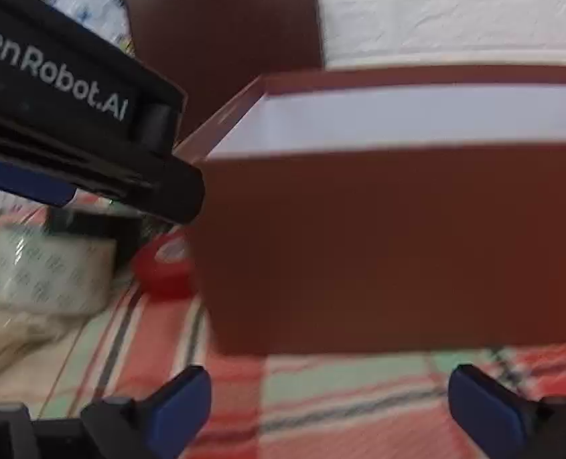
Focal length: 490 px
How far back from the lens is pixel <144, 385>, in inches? 9.0 in
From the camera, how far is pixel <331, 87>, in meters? 0.342 m
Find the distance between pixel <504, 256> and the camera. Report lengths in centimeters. 18.9 cm
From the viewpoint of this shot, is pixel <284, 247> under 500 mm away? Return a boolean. true
